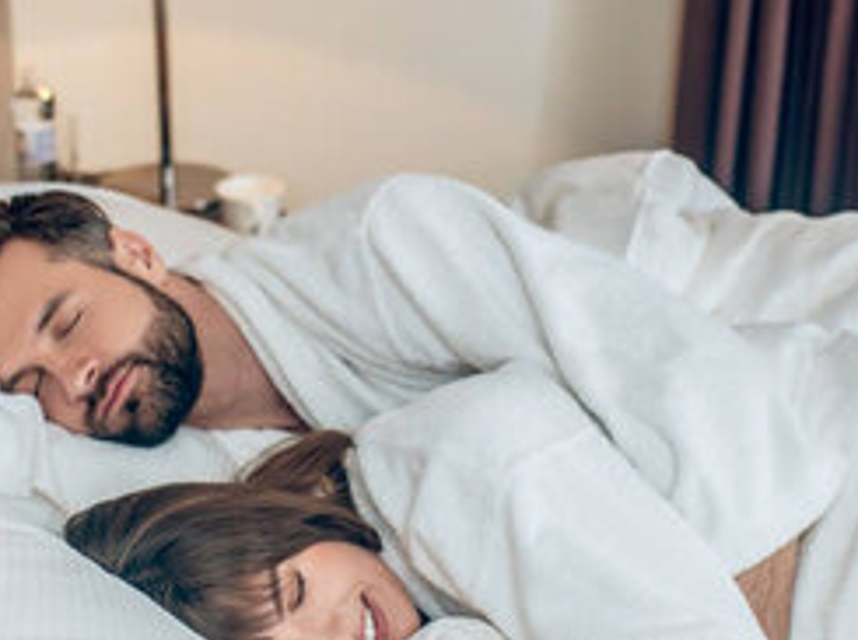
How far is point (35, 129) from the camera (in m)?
2.340
